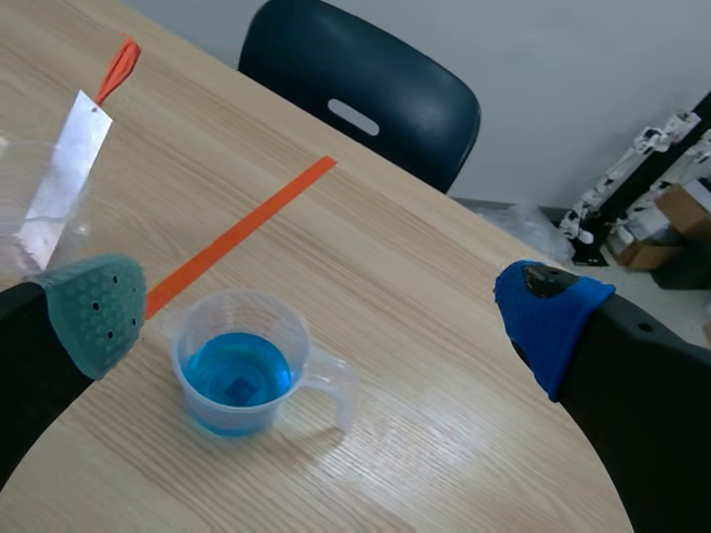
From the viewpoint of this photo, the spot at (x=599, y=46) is 1.253 m away.
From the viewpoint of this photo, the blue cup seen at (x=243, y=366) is 0.347 m away.
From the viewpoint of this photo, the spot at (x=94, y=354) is 0.093 m away.
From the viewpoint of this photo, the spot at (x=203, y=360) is 0.333 m away.
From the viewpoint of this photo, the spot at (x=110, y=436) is 0.312 m away.
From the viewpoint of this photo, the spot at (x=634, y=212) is 1.814 m away.
